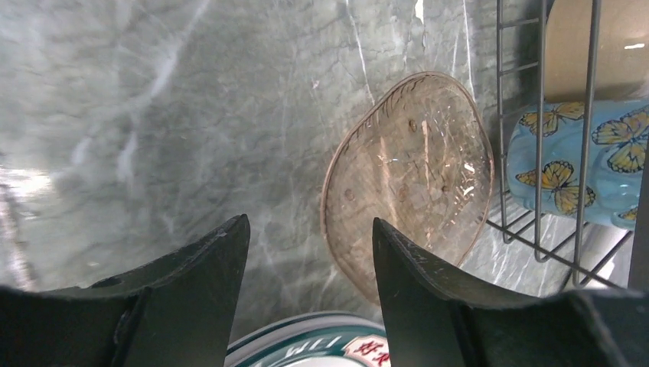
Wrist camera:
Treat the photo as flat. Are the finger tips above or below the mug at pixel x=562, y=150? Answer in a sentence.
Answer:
The finger tips appear below the mug at pixel x=562, y=150 in the photo.
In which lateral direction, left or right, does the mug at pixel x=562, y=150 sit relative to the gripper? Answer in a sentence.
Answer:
To center on the mug at pixel x=562, y=150, the arm must translate right.
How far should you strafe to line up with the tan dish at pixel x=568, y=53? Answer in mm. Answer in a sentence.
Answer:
The left/right displacement of the tan dish at pixel x=568, y=53 relative to the tool tip is 178 millimetres right.
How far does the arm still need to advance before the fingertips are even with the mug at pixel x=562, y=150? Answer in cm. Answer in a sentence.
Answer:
Along the tool axis, the mug at pixel x=562, y=150 sits beyond the tool tip by 7.6 centimetres.
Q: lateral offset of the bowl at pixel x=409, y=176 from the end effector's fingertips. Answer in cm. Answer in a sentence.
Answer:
The sideways correction needed to align the end effector with the bowl at pixel x=409, y=176 is 6.5 centimetres right.
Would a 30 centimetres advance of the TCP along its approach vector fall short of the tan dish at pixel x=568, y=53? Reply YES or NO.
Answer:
NO
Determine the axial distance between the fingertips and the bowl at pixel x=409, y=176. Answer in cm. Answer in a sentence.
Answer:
Moving straight along its axis, the tool tip reaches the level of the bowl at pixel x=409, y=176 after 6.9 centimetres.
